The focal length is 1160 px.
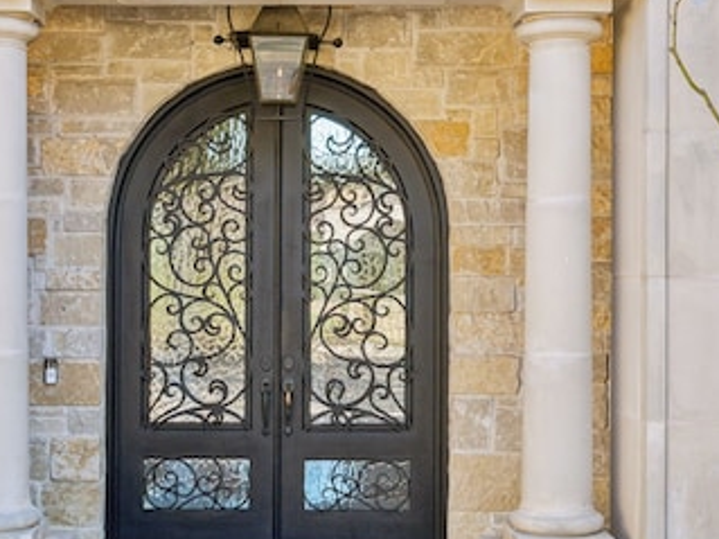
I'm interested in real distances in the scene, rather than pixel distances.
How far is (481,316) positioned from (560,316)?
46.5 inches

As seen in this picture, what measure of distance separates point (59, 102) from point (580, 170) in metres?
2.85

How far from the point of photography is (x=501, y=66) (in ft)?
21.2

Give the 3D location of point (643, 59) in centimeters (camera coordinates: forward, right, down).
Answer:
(527, 125, -93)

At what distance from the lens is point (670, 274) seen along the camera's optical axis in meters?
5.19

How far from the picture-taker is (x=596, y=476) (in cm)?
638

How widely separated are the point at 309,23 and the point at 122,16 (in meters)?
1.03

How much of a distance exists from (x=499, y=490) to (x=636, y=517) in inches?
50.0

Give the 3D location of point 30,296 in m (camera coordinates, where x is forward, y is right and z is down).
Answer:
(6.28, -1.80, 0.15)

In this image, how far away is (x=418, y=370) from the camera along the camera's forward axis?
657 centimetres

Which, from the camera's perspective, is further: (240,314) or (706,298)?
(240,314)

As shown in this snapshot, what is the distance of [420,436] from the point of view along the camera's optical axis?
658 centimetres

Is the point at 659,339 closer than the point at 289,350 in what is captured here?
Yes

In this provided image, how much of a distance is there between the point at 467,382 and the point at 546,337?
1.20 m

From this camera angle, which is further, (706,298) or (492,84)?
(492,84)

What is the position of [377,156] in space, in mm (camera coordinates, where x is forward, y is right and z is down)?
(6584, 98, -633)

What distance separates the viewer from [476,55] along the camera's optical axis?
6461 mm

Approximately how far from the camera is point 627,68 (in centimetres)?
548

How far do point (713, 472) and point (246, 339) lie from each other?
258 cm

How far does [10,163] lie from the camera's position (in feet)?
16.9

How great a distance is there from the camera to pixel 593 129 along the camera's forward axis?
251 inches
